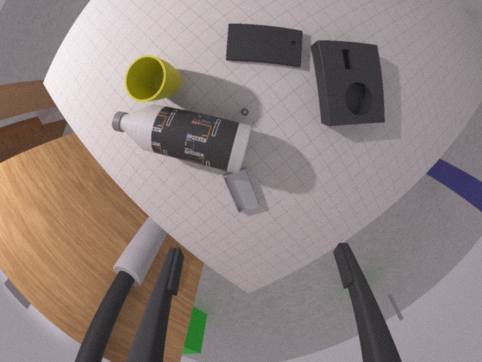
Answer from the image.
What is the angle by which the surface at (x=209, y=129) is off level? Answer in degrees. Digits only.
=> 37
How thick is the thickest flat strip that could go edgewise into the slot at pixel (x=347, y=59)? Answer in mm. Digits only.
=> 12
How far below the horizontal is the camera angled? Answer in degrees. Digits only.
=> 66
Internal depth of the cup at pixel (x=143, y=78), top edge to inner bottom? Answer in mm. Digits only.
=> 66
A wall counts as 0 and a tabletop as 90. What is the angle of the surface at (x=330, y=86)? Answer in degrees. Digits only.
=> 90
